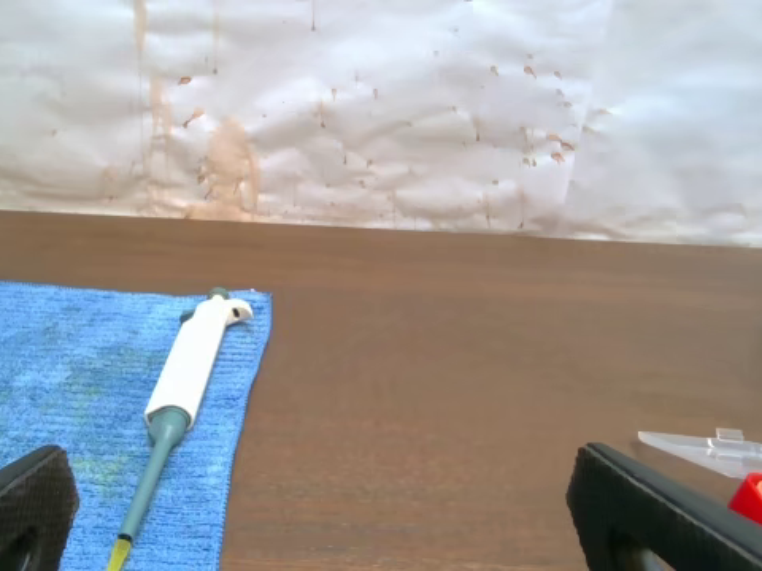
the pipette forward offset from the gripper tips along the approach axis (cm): 16.7
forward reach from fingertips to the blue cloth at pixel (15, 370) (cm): 21.4
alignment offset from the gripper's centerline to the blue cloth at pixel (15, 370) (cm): left 22.4, then down 14.1
